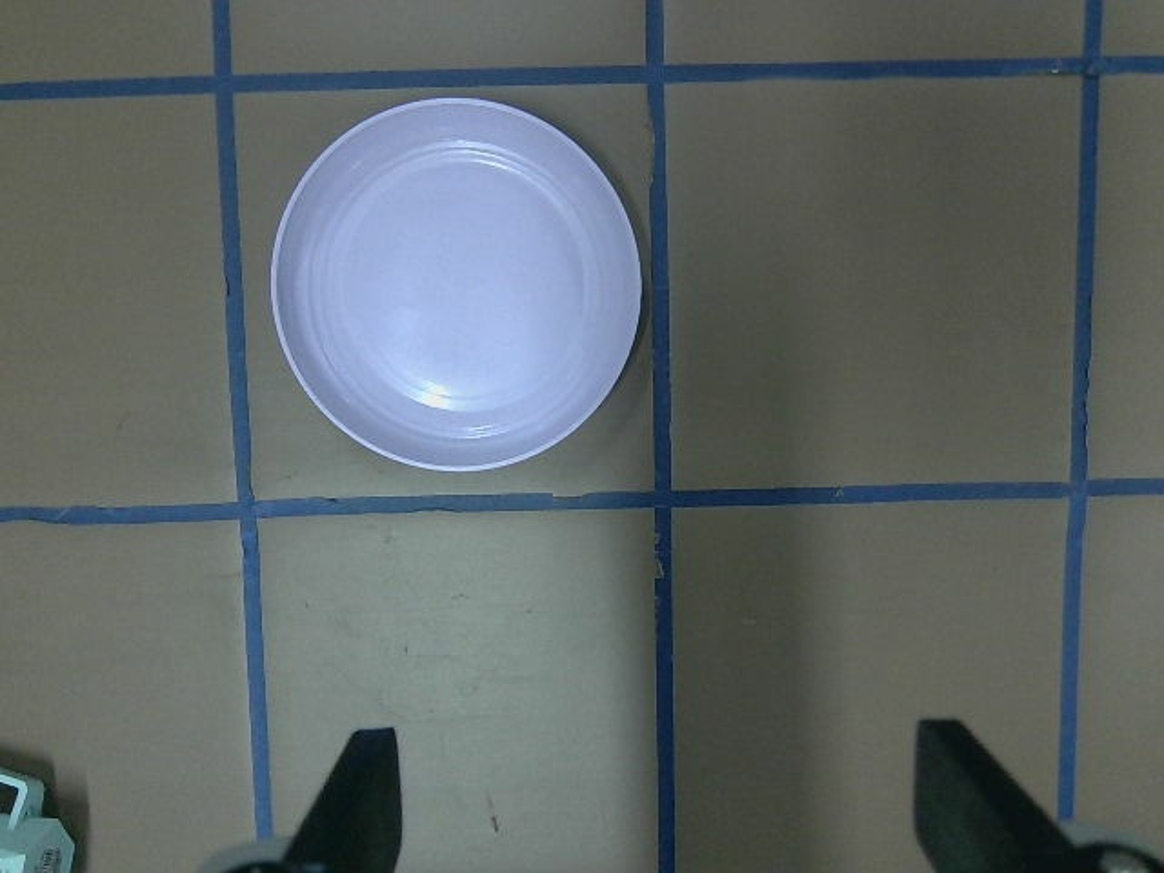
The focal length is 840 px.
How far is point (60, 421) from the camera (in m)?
0.492
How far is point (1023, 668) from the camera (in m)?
0.503
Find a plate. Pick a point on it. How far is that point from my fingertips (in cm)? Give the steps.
Where the fingertips would meet: at (652, 742), depth ≈ 16.0 cm
Plate: at (459, 280), depth ≈ 48.0 cm
Forward = object depth - fingertip depth = 48.0 - 16.0 = 32.0 cm
Right of the fingertips ≈ -8.5 cm
Down from the fingertips ≈ -14.8 cm
Straight-line distance = √(forward² + right² + down²) = √(32.0² + (-8.5)² + (-14.8)²) = 36.3 cm
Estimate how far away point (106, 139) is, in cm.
47.8
